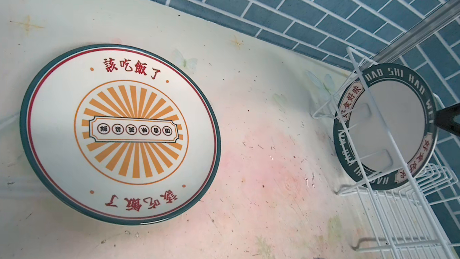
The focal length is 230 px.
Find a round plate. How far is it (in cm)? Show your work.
Pixel: (120, 133)
Edge pixels: (84, 214), (155, 55)
Span in the image = sqrt((155 - 84)**2 + (214 - 55)**2) = 174 px
Real span ~ 19.7 cm
Distance from the camera = focal length * real span / span in the image = 230 * 19.7 / 174 = 26.0 cm
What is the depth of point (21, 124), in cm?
19.2
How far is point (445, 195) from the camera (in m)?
0.546
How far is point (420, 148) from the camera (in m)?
0.296
